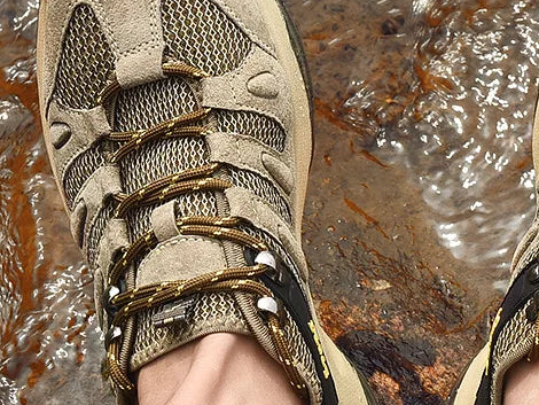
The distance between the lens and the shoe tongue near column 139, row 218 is 20.3 inches.
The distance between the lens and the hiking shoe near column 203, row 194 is 20.1 inches.
